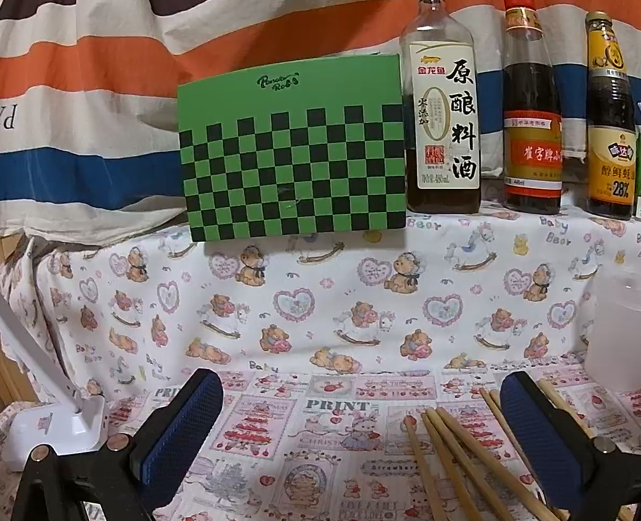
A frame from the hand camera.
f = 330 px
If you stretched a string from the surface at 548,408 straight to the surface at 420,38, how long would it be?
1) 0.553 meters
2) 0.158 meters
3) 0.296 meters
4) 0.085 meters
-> 3
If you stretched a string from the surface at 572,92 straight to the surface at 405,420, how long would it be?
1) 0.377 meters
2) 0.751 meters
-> 1
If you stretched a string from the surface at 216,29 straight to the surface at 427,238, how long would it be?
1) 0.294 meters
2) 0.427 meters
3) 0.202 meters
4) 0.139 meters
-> 1
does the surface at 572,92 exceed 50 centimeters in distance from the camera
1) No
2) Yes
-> 1
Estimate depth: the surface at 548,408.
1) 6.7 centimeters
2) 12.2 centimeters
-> 1
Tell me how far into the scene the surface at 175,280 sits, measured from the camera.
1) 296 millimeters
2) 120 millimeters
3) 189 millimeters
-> 1
